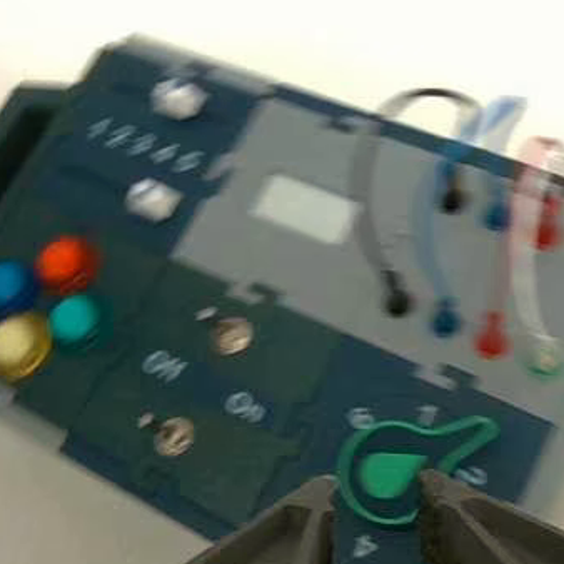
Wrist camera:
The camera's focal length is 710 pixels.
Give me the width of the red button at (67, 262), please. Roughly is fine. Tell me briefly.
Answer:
Around 3 cm, I'd say.
